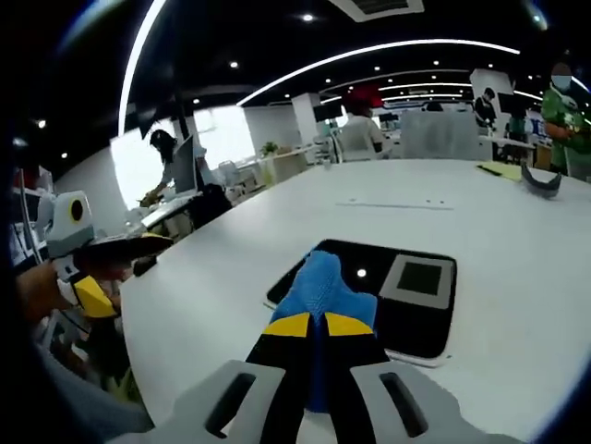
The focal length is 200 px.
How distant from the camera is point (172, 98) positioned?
2.673m

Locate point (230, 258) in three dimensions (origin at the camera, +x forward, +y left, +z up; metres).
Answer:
(0.383, 0.159, -0.066)

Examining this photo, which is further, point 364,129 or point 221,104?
point 221,104

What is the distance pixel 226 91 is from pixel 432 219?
16.369ft

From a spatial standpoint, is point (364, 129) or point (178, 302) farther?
point (364, 129)

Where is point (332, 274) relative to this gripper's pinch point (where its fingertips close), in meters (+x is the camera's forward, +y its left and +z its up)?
(0.013, -0.008, 0.020)

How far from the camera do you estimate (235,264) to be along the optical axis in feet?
1.173

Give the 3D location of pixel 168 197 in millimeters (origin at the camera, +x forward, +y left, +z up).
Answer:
(2010, 1753, 373)

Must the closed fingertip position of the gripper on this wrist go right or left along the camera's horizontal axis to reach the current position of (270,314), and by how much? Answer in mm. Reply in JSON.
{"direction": "left", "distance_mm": 57}

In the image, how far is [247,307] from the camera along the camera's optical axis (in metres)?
0.245

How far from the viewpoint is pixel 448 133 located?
0.716 metres

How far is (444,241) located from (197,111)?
5.472m

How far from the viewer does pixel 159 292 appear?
31.3 centimetres

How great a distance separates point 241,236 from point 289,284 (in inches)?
10.20

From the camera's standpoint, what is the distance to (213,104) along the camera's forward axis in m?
4.059

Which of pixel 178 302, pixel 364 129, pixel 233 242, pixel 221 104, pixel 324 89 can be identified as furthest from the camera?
pixel 324 89

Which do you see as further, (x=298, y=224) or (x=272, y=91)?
(x=272, y=91)

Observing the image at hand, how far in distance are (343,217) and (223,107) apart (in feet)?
18.065

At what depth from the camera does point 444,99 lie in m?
4.098

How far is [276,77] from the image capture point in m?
3.654

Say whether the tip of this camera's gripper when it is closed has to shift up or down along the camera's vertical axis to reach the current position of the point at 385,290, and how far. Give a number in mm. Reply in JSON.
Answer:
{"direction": "down", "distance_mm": 20}

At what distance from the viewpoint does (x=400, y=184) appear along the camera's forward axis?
1.768 feet

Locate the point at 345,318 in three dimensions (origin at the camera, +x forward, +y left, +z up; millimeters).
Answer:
(102, -23, -53)

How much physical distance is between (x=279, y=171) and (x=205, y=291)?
3.643 metres

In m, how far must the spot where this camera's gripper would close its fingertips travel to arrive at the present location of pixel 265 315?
0.130

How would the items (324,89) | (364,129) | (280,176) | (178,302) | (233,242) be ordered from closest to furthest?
(178,302) < (233,242) < (364,129) < (280,176) < (324,89)

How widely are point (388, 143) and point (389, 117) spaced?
420.7cm
